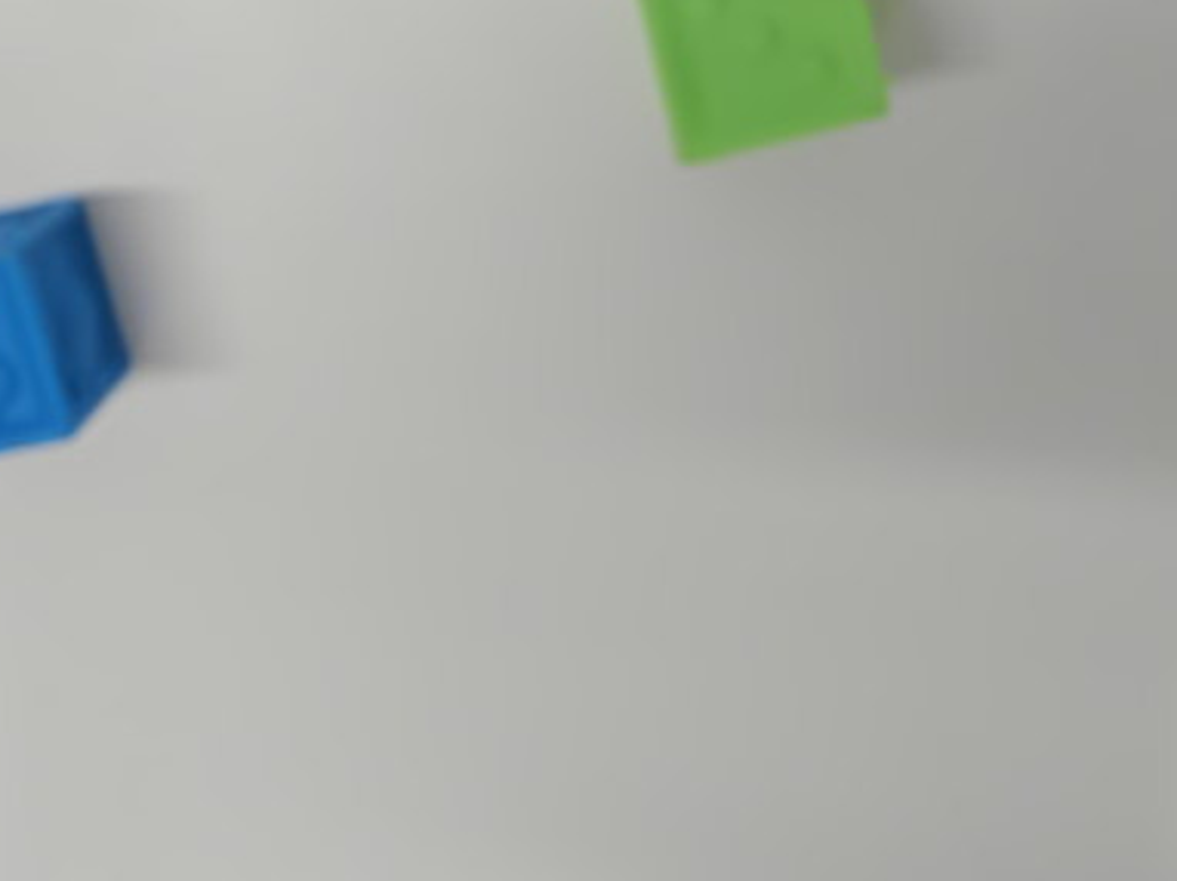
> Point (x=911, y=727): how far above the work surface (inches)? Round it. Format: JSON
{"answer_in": 0}
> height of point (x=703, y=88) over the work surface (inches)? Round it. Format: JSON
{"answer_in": 2}
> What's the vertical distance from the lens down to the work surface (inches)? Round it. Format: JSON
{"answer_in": 17}
